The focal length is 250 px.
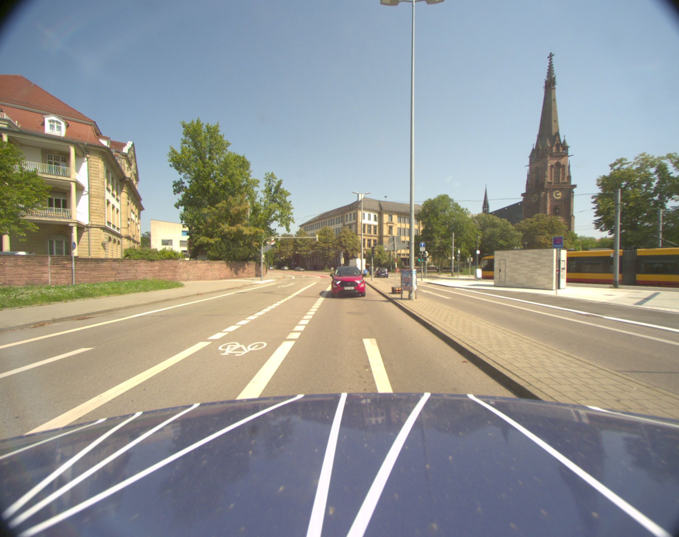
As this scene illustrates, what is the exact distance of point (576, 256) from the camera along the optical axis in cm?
2348

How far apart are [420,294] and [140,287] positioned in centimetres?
1661

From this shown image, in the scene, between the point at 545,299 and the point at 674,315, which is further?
the point at 545,299

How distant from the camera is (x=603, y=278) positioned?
21.8 m

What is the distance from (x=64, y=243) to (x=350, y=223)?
62.5 metres

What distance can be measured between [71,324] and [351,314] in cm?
901

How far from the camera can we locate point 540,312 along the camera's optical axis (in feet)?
29.0

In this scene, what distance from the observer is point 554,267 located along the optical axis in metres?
16.0

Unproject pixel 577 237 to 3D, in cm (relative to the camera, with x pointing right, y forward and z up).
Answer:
(7666, 7722, 1008)

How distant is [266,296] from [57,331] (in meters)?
8.51

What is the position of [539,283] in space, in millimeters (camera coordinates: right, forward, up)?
(13841, 16594, -1019)

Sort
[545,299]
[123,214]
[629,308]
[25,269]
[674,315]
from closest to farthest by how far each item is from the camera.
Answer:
[674,315], [629,308], [545,299], [25,269], [123,214]

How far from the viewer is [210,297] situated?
48.8 feet

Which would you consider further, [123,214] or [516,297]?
[123,214]

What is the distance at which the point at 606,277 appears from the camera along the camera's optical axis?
21667 mm

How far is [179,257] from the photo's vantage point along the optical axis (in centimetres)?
2560

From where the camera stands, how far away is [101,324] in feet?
26.3

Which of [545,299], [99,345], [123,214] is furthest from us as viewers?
[123,214]

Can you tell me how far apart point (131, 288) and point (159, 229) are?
7236 centimetres

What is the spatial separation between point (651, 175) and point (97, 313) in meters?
70.7

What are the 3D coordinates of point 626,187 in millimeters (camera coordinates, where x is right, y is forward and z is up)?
(48241, 40150, 13605)

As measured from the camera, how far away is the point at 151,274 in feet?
76.8
